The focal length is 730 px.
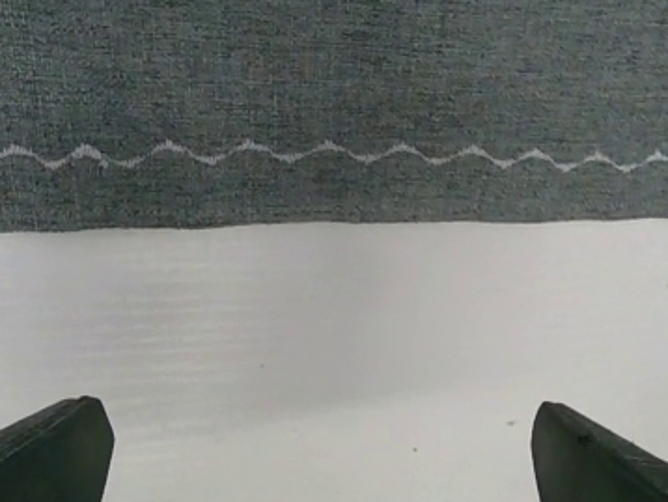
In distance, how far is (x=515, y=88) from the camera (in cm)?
21.3

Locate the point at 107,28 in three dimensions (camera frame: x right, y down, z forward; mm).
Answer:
(-53, -52, 177)

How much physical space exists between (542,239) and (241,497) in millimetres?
136

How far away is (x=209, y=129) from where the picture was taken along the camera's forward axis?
0.640ft

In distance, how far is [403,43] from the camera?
19.8cm

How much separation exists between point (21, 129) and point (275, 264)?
7.6 cm

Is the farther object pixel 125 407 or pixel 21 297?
pixel 125 407

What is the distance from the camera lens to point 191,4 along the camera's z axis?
0.18 m

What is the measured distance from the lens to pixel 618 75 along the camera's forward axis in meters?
0.22

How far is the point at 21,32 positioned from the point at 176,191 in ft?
0.17

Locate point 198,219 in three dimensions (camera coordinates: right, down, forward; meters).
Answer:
(-0.037, -0.008, 0.200)

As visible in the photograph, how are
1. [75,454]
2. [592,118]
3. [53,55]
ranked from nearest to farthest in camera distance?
1. [75,454]
2. [53,55]
3. [592,118]

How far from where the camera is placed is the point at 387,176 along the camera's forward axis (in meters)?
0.21

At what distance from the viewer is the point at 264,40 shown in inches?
7.47

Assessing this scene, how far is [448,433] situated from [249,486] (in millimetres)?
75

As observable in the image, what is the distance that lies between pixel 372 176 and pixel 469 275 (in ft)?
0.17

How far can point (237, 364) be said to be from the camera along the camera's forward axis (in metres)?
0.23

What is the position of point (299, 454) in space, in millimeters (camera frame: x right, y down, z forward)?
(-12, 71, 251)

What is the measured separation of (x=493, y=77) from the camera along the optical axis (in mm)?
208

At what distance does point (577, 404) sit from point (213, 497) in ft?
0.47

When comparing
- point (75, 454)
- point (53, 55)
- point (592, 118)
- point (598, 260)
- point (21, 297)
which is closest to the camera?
point (75, 454)

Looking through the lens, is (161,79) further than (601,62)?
No
